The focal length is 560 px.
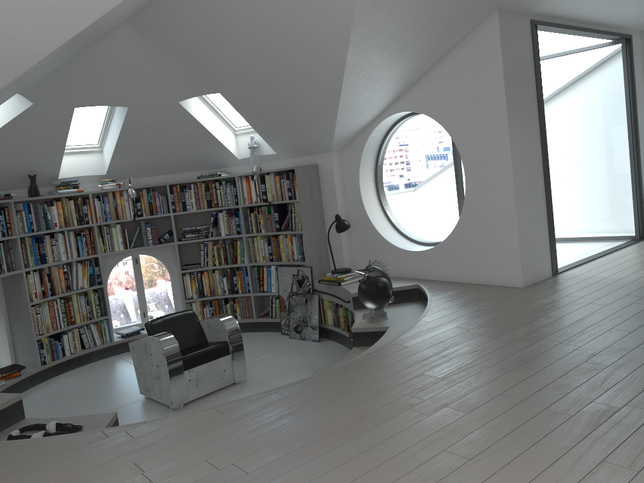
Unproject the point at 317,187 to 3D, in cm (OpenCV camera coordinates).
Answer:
(-5, -66, 679)

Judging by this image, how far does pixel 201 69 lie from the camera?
5.64m

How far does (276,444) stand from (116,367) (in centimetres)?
446

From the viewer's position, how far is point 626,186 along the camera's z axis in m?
25.8

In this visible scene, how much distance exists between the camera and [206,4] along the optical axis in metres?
4.54

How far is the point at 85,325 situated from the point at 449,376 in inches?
201

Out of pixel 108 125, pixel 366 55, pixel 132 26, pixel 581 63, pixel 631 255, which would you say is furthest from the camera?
pixel 581 63

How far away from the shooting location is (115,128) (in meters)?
6.61

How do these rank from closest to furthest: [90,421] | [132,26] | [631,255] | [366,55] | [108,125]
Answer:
[90,421], [366,55], [132,26], [631,255], [108,125]

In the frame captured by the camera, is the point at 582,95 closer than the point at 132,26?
No

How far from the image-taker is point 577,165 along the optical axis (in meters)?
26.6

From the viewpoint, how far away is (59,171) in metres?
6.77

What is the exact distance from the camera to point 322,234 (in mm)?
6847

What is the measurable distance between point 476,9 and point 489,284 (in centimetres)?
247

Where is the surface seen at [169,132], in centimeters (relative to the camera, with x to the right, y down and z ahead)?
(-184, -131, 674)

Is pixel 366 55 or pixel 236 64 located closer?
pixel 366 55

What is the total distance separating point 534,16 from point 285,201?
3.32 meters

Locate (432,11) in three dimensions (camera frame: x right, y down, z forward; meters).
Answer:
(0.88, -1.83, 4.43)

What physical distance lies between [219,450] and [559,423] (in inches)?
60.6

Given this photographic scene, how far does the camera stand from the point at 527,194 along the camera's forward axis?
510 centimetres

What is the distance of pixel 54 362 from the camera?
6.45 m

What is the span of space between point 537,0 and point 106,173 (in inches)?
208

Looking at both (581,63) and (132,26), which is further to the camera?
(581,63)
